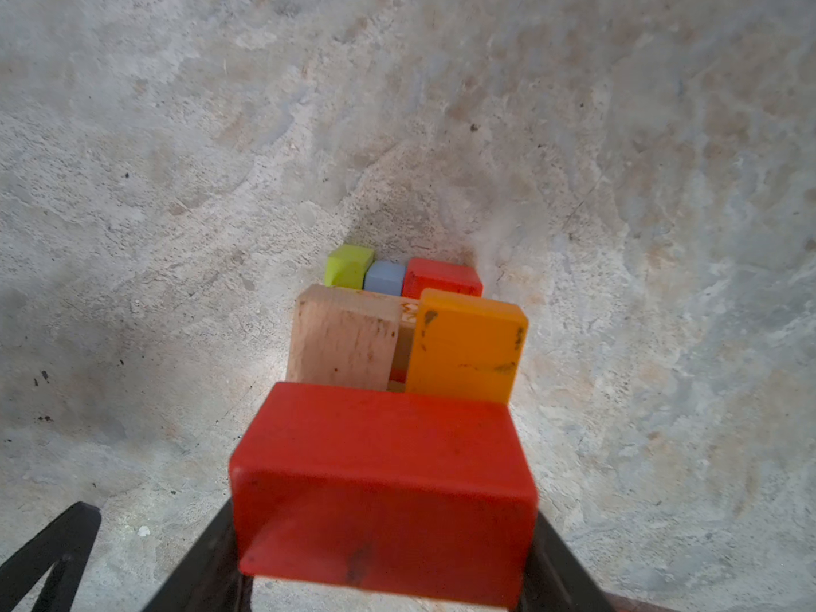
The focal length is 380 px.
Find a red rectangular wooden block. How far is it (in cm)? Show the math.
Pixel: (386, 491)
Edges: (229, 471), (536, 509)
Size in the image = sqrt((536 - 229)**2 + (509 - 471)**2) = 309 px
True size ~ 5.9 cm
Distance = focal length * true size / size in the image = 380 * 5.9 / 309 = 7.3 cm
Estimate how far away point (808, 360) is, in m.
0.162
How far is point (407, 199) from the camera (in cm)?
16.7
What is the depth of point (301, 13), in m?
0.154
